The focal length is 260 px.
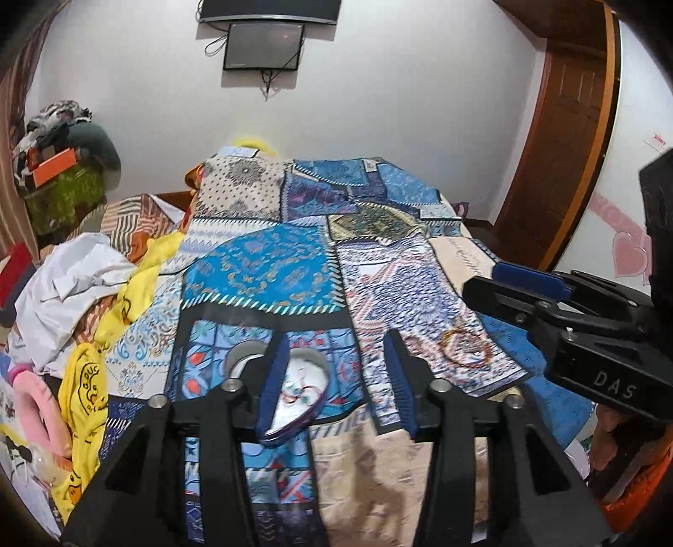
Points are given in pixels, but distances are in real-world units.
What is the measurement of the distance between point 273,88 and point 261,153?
2.322ft

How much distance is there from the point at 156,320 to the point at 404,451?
311mm

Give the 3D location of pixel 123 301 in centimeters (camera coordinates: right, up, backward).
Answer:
(-37.5, -5.3, -33.6)

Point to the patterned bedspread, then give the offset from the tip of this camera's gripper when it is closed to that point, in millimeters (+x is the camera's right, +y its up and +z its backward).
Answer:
(261, 274), offset (-108, 31, -226)

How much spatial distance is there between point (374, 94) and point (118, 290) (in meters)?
1.549

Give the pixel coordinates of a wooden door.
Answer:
(564, 126)

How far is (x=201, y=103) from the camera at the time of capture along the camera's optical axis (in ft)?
3.450

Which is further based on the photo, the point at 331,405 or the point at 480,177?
the point at 480,177

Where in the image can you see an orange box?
(55,168)

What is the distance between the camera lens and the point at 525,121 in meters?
1.482

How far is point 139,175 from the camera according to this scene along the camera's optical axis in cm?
117.2

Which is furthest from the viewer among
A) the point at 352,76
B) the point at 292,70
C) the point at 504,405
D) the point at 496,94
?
the point at 496,94

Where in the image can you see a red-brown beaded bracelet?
[465,346]

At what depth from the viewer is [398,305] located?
0.970 ft

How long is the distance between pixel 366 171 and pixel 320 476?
2.898 feet

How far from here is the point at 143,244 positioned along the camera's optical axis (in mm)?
683

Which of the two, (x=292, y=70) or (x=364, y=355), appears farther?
(x=292, y=70)

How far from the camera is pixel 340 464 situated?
0.162 m

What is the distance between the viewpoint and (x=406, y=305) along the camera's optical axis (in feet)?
0.961

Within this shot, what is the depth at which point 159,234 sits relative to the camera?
75.5 cm

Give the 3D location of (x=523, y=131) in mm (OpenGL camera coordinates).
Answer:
(1585, 1187, -1530)
